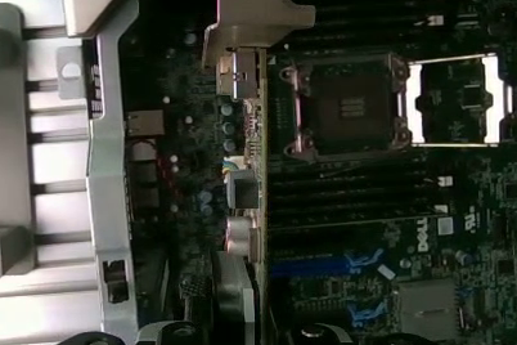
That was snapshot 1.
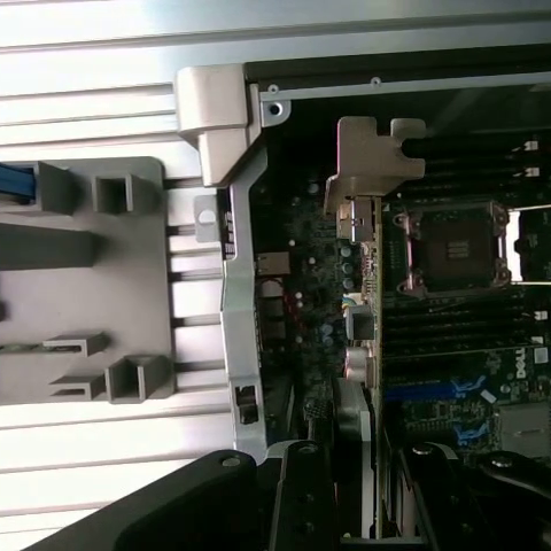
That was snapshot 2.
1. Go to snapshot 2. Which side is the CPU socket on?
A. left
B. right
B.
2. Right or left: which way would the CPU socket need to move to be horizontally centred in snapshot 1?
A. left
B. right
A.
